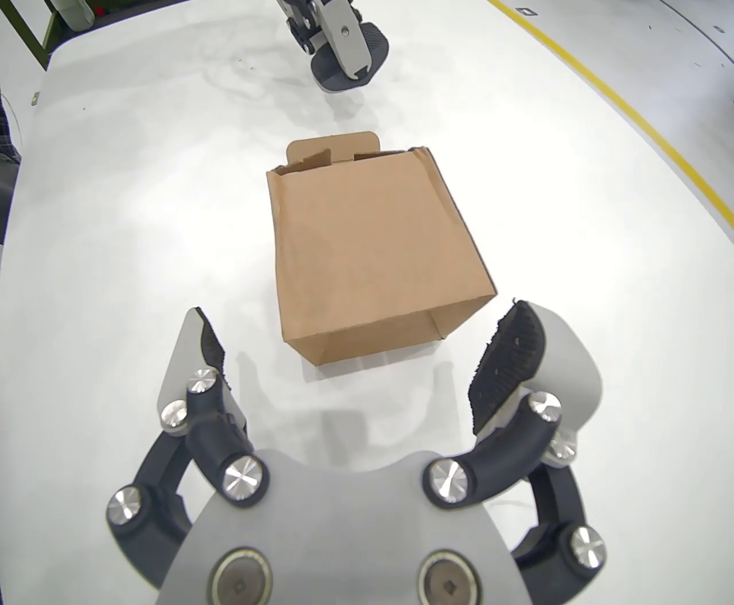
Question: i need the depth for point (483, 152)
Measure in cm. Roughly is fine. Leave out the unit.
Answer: 24

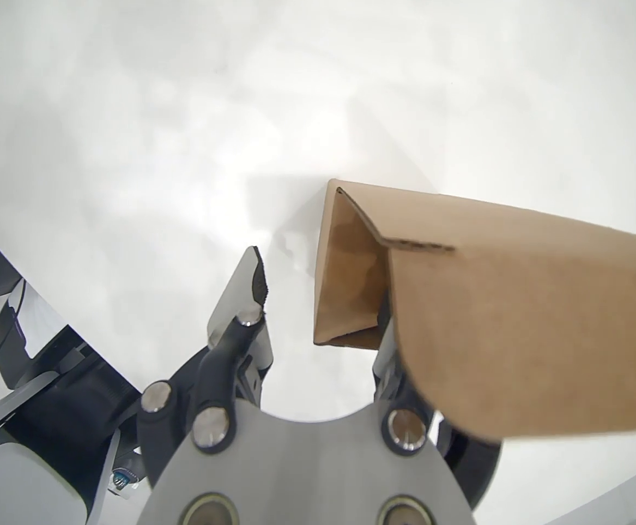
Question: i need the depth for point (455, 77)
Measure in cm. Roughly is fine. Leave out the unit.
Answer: 16

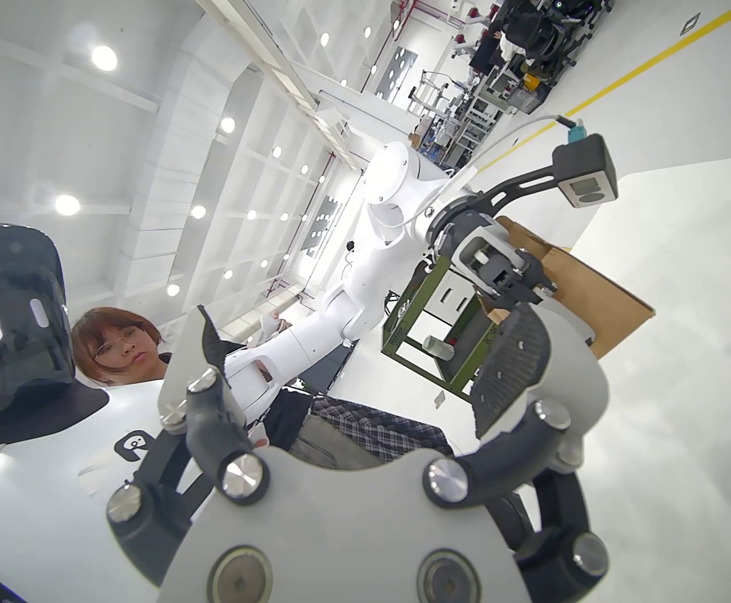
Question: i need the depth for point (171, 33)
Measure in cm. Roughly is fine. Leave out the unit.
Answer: 305

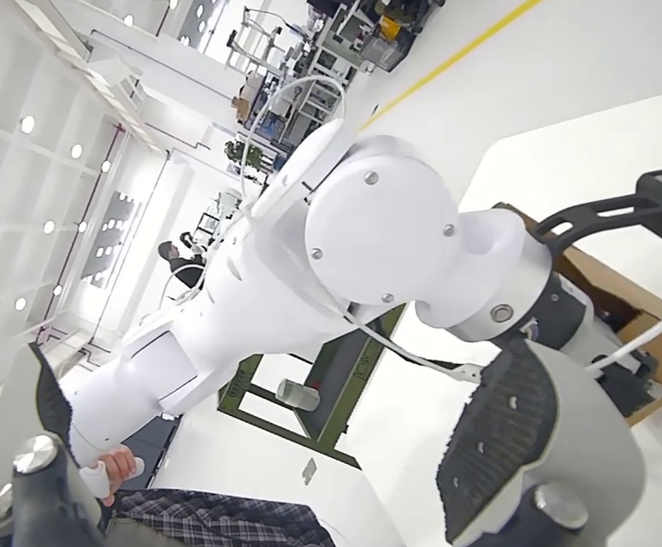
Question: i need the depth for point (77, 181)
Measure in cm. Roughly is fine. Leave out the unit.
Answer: 549

